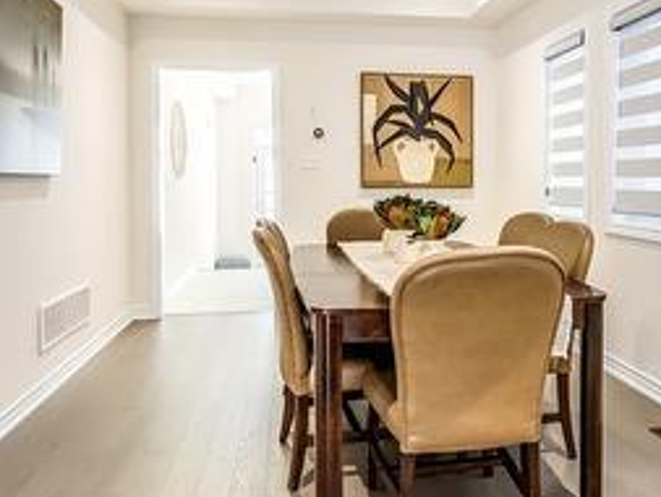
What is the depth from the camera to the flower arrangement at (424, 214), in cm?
283.4
